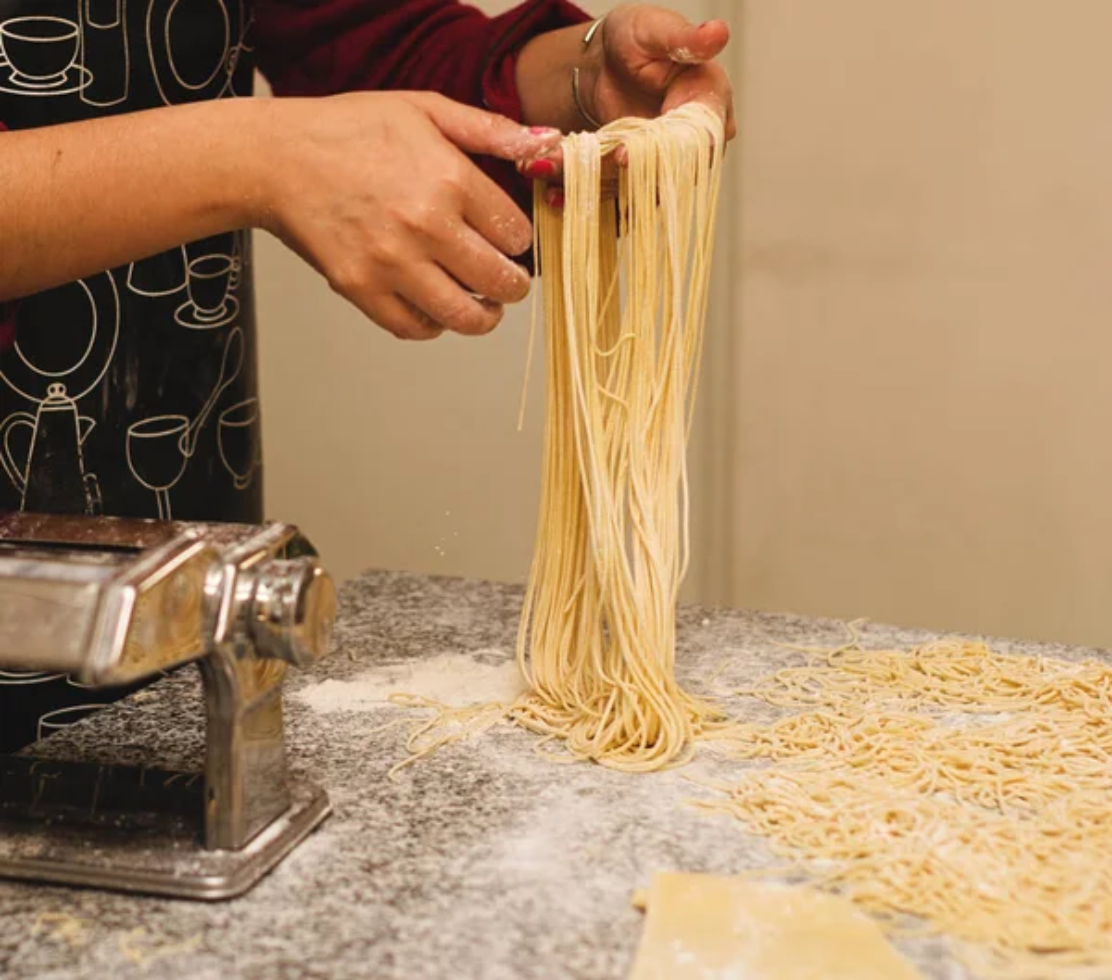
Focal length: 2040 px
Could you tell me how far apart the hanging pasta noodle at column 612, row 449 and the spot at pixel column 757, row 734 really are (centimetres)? Approx. 14.0 cm.
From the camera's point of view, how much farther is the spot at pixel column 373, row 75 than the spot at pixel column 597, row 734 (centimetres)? Approx. 19.3 cm.
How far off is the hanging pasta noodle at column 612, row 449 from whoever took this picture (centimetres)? Approx. 90.0 cm.
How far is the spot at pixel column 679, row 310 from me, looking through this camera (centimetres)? Approx. 89.8 cm.
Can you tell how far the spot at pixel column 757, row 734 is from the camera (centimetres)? Approx. 86.5 cm.
